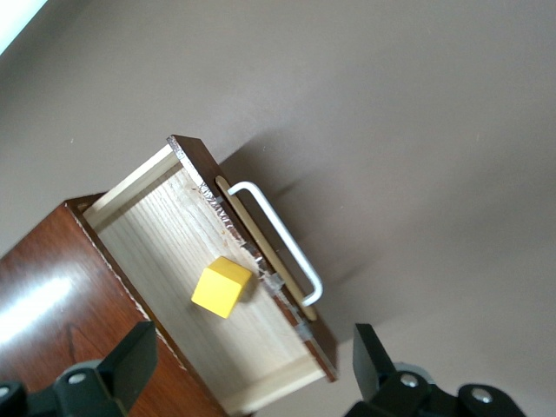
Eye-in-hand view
(1) How wide does the hand have to open to take the block, in inches? Roughly is fine. Answer in JSON.
Solution: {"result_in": 2}
(2) please estimate depth for the drawer
In inches, please. Roughly is fine. Answer in JSON.
Solution: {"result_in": 18}
